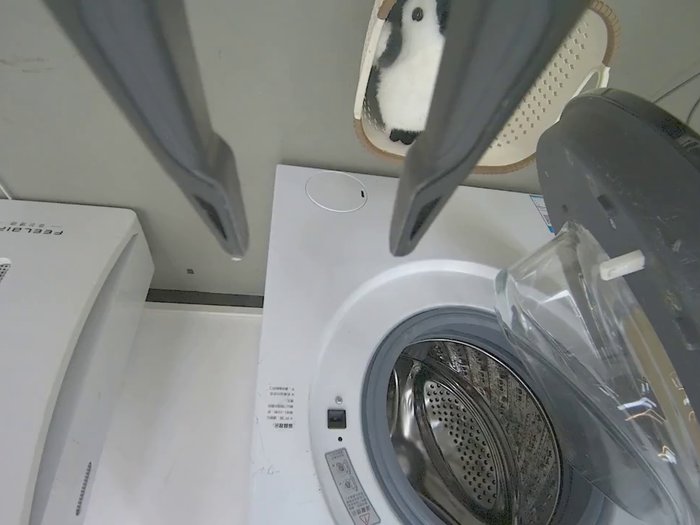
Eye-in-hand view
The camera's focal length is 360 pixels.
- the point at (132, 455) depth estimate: 75 cm
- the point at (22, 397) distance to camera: 47 cm
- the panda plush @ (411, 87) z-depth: 47 cm
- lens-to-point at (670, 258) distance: 18 cm
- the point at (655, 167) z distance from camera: 19 cm
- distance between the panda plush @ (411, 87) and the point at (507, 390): 46 cm
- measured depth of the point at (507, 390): 56 cm
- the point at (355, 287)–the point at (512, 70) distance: 47 cm
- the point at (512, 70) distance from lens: 6 cm
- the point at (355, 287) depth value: 53 cm
